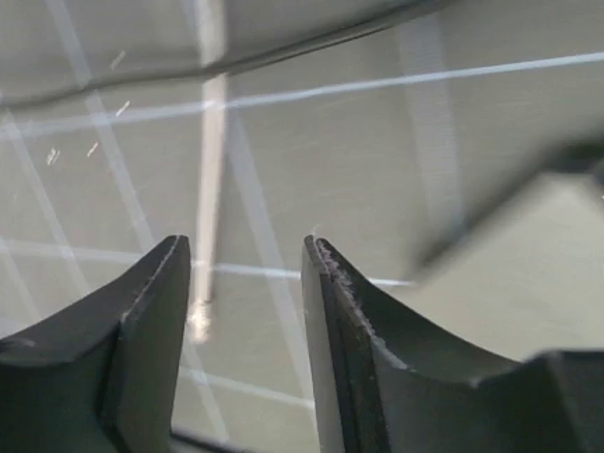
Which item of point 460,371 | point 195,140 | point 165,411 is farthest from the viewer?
point 195,140

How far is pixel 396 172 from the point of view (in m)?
0.262

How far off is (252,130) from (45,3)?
0.156 metres

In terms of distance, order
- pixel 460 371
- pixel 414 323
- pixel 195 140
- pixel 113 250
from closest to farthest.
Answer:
pixel 460 371, pixel 414 323, pixel 195 140, pixel 113 250

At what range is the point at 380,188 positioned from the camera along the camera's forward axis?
0.270 m

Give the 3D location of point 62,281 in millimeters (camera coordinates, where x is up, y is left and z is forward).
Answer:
(-49, 211, 468)

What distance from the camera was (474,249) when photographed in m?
0.234

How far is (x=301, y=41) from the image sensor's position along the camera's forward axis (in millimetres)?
247

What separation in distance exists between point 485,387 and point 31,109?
0.394 meters

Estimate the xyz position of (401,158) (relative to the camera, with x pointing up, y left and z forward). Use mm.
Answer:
(32, -46, 256)

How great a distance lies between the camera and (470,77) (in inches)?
8.79

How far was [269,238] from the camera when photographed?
1.058 feet

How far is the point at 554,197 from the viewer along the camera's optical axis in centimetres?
20.8

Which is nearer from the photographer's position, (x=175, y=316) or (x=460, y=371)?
(x=460, y=371)

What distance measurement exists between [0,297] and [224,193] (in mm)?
365

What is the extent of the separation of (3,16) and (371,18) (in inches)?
9.94

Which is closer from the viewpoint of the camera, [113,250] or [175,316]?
[175,316]

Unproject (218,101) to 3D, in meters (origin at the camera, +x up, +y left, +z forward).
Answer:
(0.067, 0.045, 0.288)

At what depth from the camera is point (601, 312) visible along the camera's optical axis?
22.4cm

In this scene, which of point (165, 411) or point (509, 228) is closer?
point (165, 411)

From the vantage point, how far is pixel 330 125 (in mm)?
264

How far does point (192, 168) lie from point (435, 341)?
257mm

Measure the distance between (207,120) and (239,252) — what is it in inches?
3.42
